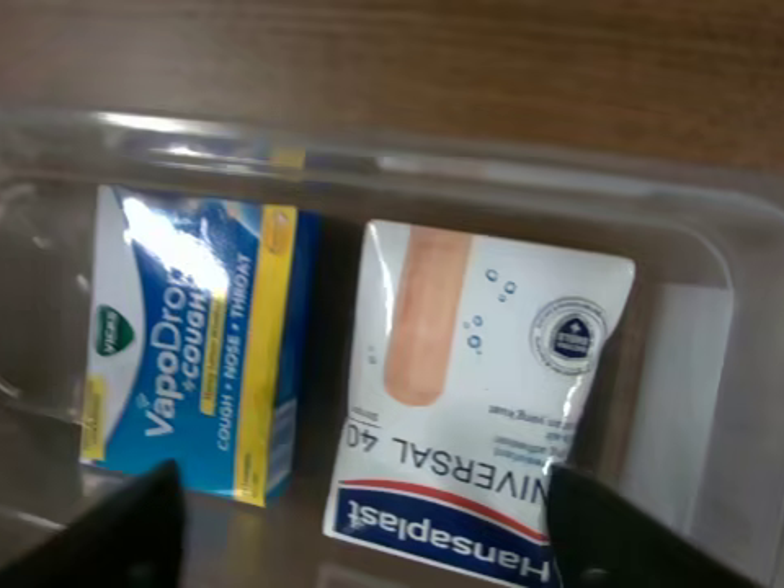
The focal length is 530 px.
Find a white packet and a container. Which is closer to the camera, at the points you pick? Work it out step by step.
White packet: pixel (487, 311), depth ~ 16.0 cm
Container: pixel (716, 425), depth ~ 18.9 cm
Comparison: 16.0 < 18.9
Closer: white packet
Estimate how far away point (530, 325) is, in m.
0.159
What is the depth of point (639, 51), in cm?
18.9
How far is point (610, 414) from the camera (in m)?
0.197
